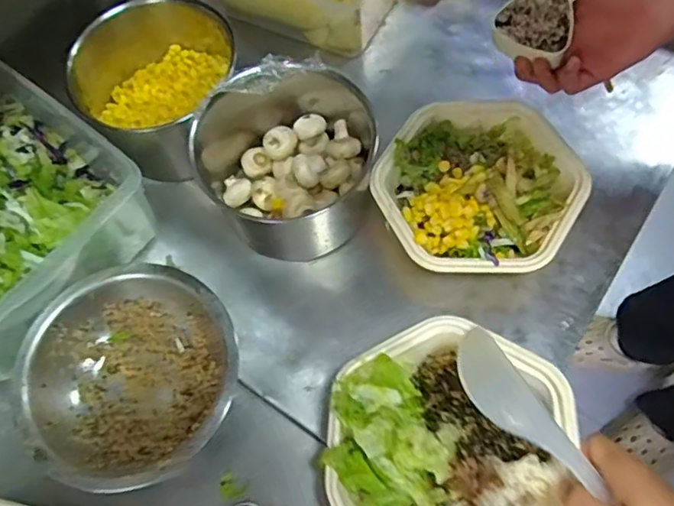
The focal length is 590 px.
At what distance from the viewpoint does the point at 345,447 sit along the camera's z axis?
47.8cm

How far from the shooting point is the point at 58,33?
0.77 meters

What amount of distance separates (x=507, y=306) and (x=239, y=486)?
0.30 m

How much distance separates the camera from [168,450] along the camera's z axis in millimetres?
504

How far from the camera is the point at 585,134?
2.145ft

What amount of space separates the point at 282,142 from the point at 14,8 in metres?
0.40

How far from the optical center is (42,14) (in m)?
0.75

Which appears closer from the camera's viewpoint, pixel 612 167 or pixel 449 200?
pixel 449 200

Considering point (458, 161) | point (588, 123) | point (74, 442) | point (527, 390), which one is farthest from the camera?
point (588, 123)

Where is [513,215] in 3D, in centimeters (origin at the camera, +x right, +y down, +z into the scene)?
(16.6, -3.5, 56.2)

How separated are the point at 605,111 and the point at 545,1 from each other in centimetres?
18.4

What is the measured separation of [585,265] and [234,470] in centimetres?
39.2

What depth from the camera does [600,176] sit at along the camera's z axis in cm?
62.3

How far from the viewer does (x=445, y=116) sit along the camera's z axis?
24.71 inches

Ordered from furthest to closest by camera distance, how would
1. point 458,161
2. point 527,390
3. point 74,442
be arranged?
point 458,161
point 74,442
point 527,390

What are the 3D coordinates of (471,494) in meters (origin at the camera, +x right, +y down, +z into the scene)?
(0.108, 0.194, 0.477)

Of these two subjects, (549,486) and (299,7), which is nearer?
(549,486)

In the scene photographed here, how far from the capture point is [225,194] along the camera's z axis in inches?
24.57

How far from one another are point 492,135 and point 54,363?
489 millimetres

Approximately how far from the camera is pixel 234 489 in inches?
20.90

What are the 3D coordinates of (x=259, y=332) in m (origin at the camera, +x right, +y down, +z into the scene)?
(-0.076, 0.079, 0.586)

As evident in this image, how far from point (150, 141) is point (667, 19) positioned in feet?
1.65
